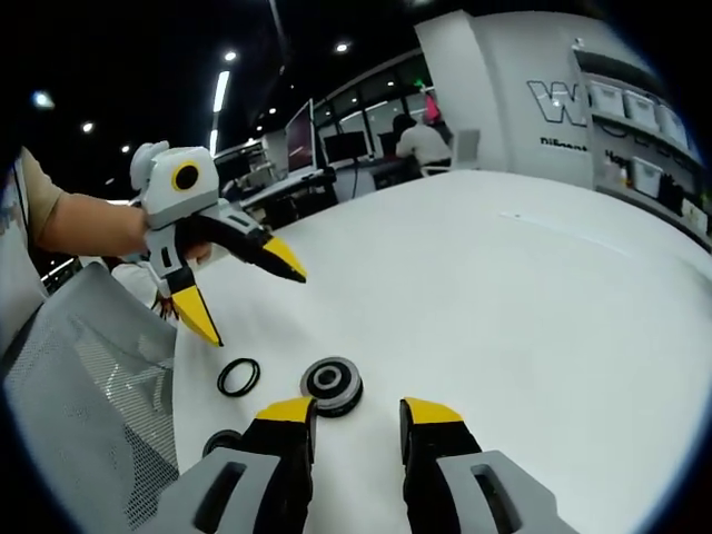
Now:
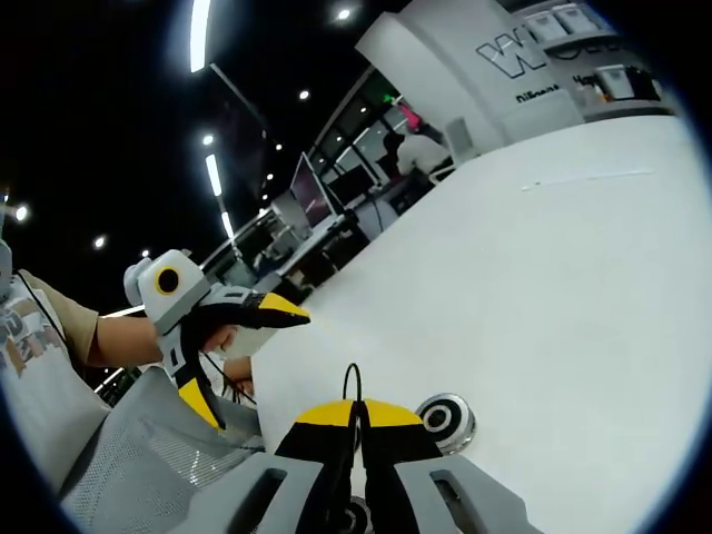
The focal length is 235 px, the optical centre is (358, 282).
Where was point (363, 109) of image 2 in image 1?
[390, 83]
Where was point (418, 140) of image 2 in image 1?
[427, 132]
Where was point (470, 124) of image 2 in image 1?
[484, 139]
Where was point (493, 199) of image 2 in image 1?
[467, 210]
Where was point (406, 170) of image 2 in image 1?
[403, 153]
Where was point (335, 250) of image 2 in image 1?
[302, 201]
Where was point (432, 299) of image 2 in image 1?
[368, 274]
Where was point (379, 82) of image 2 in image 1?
[419, 66]
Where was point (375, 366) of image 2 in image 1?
[294, 316]
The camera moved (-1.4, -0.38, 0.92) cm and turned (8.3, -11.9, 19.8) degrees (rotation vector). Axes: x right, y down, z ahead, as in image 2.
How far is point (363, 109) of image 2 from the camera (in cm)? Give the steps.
In image 1: (390, 83)
Lens distortion: too large to triangulate
Depth by eye ≈ 289.7 cm
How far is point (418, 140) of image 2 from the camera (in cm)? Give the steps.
In image 1: (427, 132)
Lens distortion: too large to triangulate
Depth by eye ≈ 172.0 cm
